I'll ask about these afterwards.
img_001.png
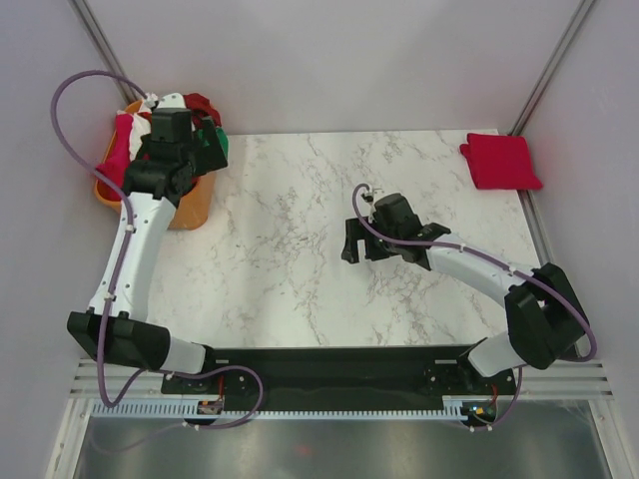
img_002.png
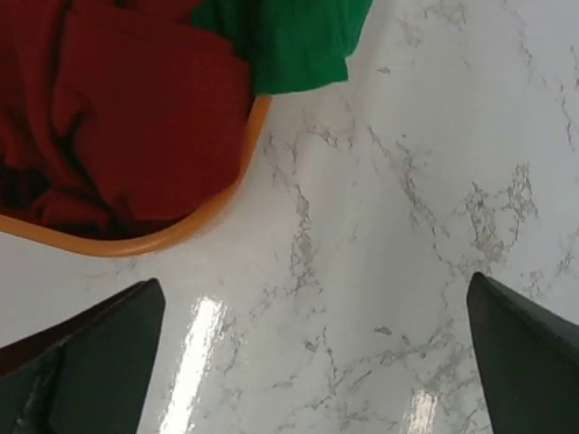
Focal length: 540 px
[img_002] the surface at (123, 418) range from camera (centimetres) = 12
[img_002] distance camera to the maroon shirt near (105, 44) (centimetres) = 21
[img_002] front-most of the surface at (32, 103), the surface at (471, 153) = surface at (32, 103)
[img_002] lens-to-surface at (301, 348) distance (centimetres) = 44
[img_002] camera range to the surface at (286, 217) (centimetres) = 46
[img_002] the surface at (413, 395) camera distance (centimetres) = 44
